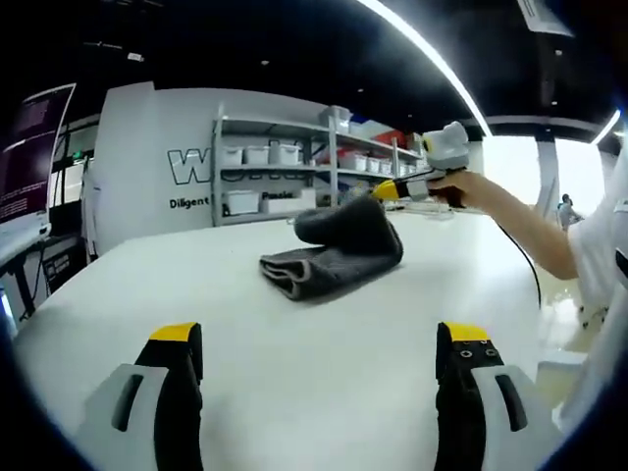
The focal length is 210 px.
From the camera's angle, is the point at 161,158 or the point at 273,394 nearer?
the point at 273,394

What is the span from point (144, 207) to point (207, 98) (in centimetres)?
170.2

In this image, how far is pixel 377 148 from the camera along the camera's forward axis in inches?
140.80

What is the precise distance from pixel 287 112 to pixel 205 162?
60.40 inches

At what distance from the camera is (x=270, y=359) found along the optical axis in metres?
0.150

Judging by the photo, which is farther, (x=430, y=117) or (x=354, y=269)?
(x=430, y=117)

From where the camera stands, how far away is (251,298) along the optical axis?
0.263 metres

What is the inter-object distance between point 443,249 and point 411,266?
175 mm

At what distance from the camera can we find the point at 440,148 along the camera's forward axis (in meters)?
0.271

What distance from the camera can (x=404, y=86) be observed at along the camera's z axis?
259.0 centimetres

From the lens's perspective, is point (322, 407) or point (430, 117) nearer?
point (322, 407)

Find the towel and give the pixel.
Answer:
(334, 252)

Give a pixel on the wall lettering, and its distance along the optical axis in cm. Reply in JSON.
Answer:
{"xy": [200, 169], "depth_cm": 230.6}

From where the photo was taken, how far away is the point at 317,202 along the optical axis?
326.1 cm

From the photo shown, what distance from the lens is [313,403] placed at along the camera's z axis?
10.4 centimetres

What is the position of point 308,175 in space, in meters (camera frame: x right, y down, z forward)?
(-0.144, -0.936, 3.201)

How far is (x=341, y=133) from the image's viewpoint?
2.787 m

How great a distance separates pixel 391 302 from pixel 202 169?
278.0 centimetres

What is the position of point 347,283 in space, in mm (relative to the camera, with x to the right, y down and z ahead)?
(42, 68, 286)
